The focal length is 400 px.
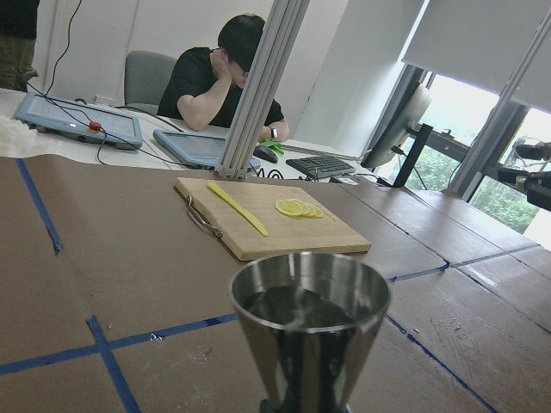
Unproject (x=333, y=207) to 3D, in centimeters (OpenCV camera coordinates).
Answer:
(14.0, -0.2, 97.0)

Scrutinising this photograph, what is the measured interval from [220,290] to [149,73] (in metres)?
1.610

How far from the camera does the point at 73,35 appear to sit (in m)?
2.257

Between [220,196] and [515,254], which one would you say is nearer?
[220,196]

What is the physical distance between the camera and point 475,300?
0.796m

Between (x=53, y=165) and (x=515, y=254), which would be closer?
(x=53, y=165)

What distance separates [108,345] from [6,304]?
0.103 m

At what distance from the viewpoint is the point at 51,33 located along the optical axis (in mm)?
2185

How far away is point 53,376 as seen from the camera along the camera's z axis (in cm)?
32.8

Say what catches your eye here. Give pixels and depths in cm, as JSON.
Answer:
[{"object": "jigger", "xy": [309, 331], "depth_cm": 18.1}]

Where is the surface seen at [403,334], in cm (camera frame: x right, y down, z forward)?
(18.6, 18.4, 58.5)

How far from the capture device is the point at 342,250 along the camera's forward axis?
0.748m

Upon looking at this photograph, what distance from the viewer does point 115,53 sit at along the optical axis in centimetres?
244.9

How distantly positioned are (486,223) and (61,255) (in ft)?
4.700

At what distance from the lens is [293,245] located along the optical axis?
0.664 metres

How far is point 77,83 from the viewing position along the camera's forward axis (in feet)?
7.911

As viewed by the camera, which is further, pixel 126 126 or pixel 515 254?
pixel 515 254

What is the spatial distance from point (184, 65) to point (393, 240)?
3.556ft
